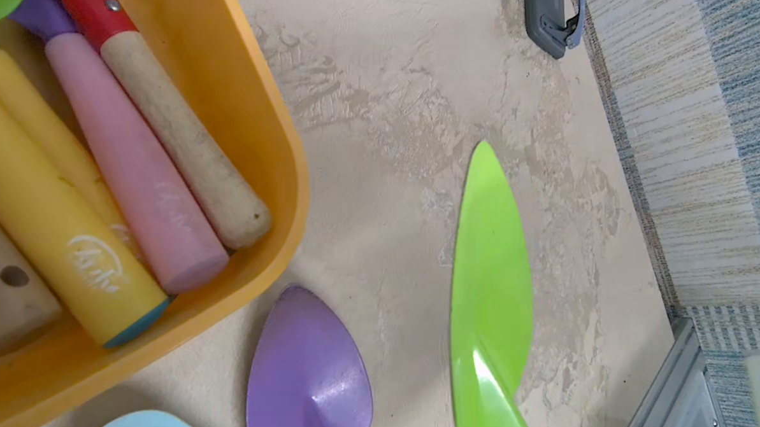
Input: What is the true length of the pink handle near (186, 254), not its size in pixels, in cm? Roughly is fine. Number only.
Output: 10
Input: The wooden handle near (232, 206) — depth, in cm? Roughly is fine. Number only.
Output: 17
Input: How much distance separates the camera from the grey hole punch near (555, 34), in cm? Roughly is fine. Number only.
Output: 42
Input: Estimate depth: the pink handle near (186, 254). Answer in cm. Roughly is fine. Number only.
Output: 16
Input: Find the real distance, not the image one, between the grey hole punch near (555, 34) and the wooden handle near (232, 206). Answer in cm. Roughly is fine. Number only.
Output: 37
